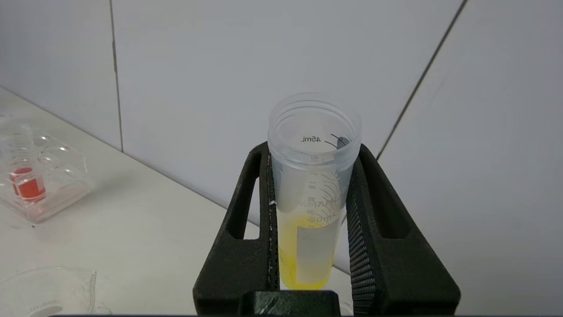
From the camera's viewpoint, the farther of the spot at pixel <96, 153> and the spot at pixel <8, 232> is the spot at pixel <96, 153>.
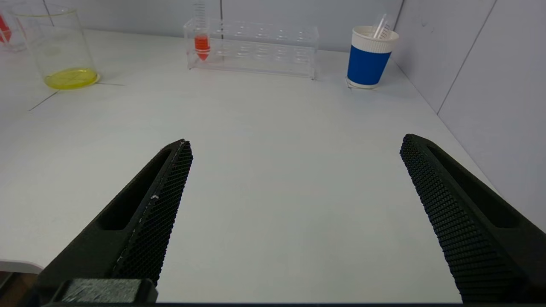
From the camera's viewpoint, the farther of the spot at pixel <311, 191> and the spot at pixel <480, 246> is the spot at pixel <311, 191>.
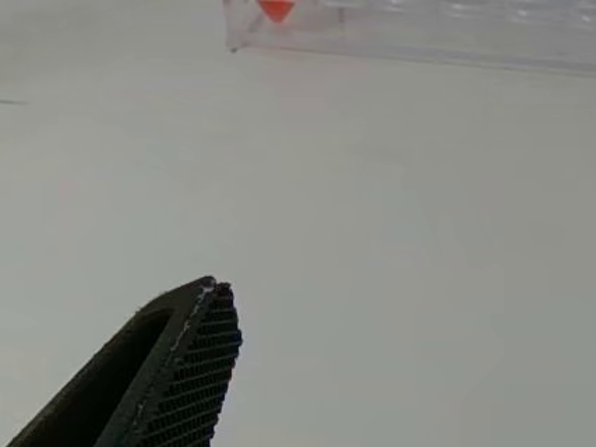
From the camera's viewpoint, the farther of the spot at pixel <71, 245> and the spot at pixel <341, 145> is the spot at pixel <341, 145>.
